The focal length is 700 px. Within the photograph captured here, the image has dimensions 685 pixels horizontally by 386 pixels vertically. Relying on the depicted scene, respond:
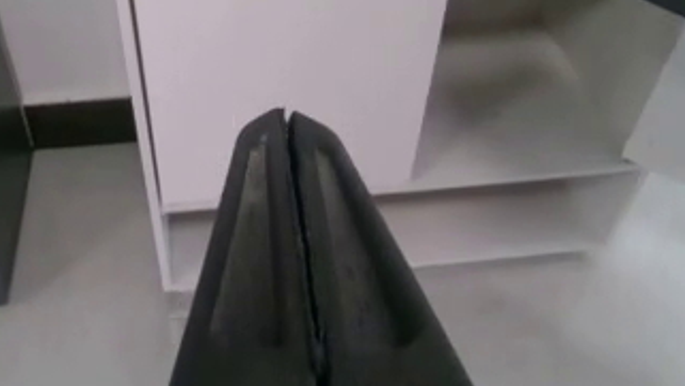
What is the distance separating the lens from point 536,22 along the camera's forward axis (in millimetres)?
759

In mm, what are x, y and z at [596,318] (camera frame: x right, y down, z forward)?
(224, 113, 673)

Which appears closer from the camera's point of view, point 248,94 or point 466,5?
point 248,94

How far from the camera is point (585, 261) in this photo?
2.359 ft

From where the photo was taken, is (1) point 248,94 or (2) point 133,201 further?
(2) point 133,201

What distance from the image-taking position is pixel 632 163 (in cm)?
63.3

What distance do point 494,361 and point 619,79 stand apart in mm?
265

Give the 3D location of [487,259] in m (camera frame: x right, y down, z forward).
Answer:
(0.129, 0.060, 0.672)

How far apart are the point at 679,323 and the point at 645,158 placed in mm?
163

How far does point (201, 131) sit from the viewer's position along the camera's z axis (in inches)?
19.76

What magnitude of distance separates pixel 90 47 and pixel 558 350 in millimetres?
530

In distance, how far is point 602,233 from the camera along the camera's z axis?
691mm

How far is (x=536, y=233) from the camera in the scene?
0.690 meters

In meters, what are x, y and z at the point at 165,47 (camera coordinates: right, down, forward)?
(-0.117, -0.096, 0.445)

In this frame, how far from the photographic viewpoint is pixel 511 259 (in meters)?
0.710

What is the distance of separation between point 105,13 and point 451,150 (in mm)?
362

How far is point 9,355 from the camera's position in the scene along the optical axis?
1.869 ft

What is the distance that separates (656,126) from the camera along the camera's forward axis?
23.88 inches

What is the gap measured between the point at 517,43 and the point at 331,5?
0.338 metres

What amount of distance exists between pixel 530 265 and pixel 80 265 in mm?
434
